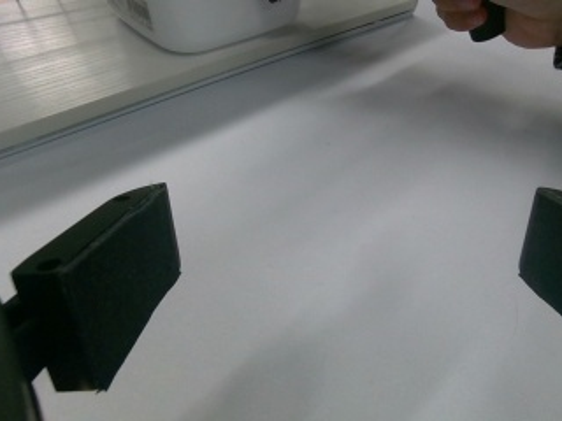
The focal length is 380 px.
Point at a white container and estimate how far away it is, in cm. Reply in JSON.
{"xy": [187, 25], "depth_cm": 23.9}
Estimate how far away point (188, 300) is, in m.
0.15
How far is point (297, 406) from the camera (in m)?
0.13
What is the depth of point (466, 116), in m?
0.26
